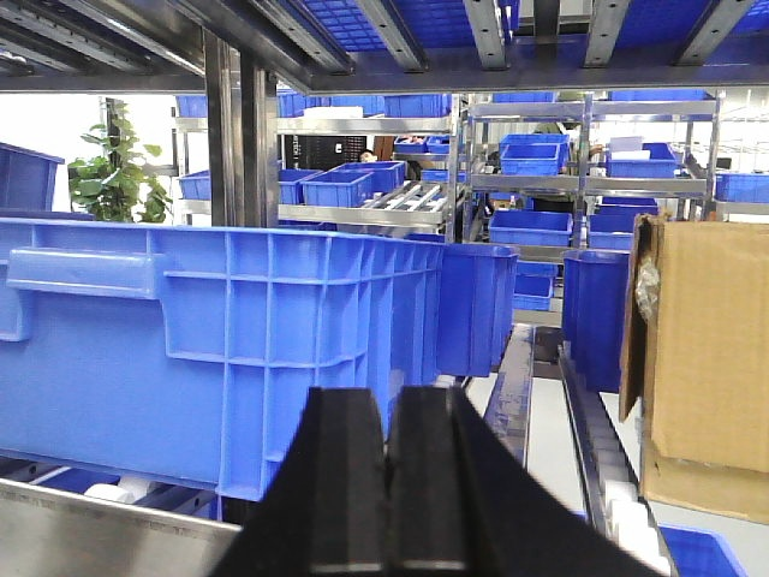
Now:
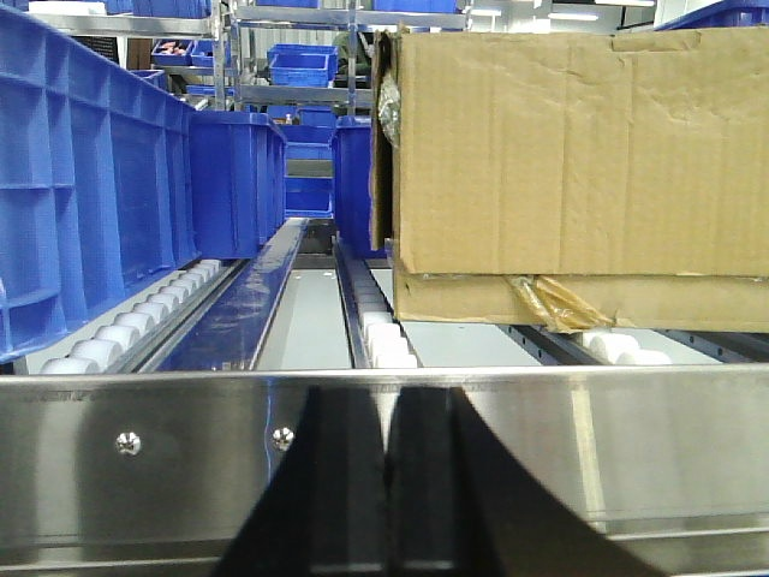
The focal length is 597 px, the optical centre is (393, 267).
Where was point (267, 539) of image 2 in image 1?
on the gripper
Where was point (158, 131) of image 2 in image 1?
[420, 275]
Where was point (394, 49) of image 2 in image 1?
[655, 235]
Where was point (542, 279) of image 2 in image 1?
out of view
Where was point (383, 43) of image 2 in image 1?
[643, 229]
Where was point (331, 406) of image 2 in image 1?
on the gripper
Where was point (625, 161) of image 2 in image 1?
out of view
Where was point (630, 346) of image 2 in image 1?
out of view
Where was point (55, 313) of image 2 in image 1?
hidden
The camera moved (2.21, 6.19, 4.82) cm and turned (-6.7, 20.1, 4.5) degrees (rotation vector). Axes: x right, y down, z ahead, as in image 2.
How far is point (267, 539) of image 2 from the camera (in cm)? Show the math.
In image 1: it moves with the camera, so can't triangulate
Estimated depth ≈ 7.2 cm
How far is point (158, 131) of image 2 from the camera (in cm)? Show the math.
In image 1: (420, 275)
Lens distortion: small
Corrected for the turn = (420, 275) rotated by (6.7, -20.1, -4.5) degrees = (202, 209)
Shift in y = 209 - 131 = 78 px
Pixels from centre = 209 - 267 = -58 px
Depth = (focal length · move down - pixels from centre · move ahead) / shift = (597 · 6.19 - (-58) · 4.82) / 78 = (3695.43 - (-279.56)) / 78 = 3974.99 / 78 = 51.0 cm
